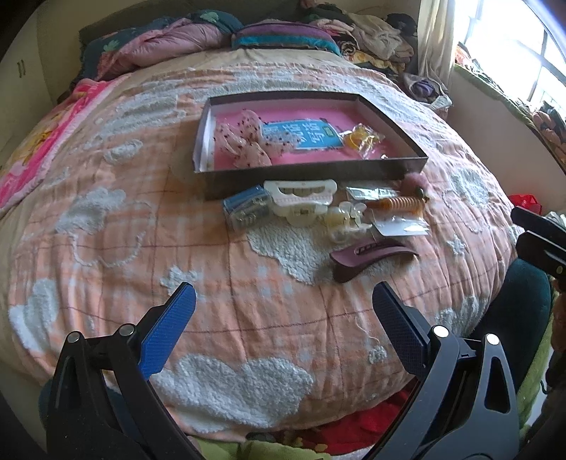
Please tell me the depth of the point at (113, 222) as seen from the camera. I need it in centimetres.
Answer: approx. 19.9 cm
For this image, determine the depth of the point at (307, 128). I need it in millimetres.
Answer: approx. 316 mm
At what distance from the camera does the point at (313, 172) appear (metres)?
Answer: approx. 0.225 m
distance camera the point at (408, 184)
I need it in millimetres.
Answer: approx. 232 mm
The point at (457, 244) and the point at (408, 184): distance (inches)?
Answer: approx. 4.2 in
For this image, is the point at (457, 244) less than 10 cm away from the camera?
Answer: nope
